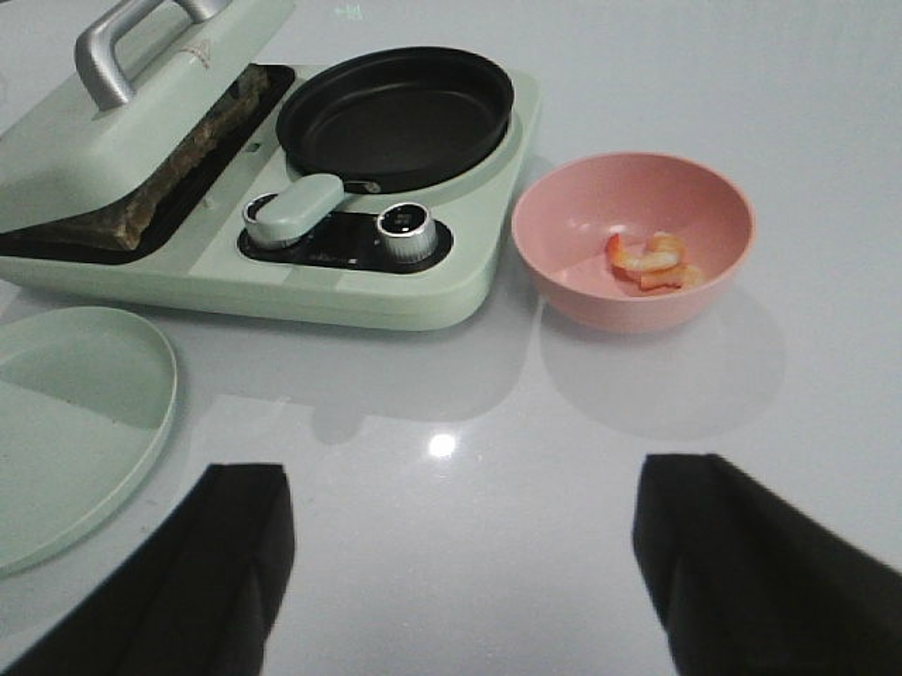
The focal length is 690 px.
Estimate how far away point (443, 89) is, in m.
0.524
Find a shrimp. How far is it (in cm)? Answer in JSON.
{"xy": [651, 262], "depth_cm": 40.8}
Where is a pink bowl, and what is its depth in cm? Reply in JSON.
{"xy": [634, 303], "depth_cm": 35.0}
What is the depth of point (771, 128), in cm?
53.4
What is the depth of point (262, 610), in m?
0.090
